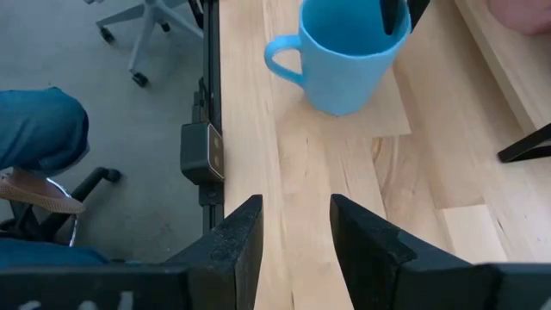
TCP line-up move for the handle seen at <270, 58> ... Left by 1.2 cm, up by 5.1 cm.
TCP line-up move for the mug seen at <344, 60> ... Right by 4.3 cm, up by 5.0 cm.
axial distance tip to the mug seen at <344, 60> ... 12.2 cm.
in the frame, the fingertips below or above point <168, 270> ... Above.
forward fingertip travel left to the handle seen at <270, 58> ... 15.3 cm.
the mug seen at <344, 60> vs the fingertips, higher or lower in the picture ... Higher.
